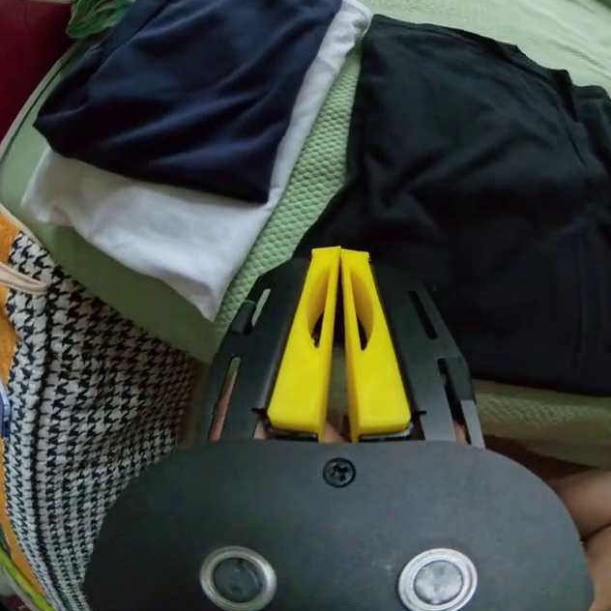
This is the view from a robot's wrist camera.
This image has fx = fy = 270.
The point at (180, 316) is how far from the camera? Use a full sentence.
In this image, the depth of the point at (180, 316) is roughly 255 millimetres.

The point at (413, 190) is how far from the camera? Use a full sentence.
In this image, the depth of the point at (413, 190) is roughly 200 millimetres.

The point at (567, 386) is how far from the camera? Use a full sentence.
In this image, the depth of the point at (567, 386) is roughly 167 millimetres.

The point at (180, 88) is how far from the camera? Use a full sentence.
In this image, the depth of the point at (180, 88) is roughly 182 millimetres.

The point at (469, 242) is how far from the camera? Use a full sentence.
In this image, the depth of the point at (469, 242) is roughly 195 millimetres.

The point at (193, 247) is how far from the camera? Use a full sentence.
In this image, the depth of the point at (193, 247) is roughly 212 millimetres.

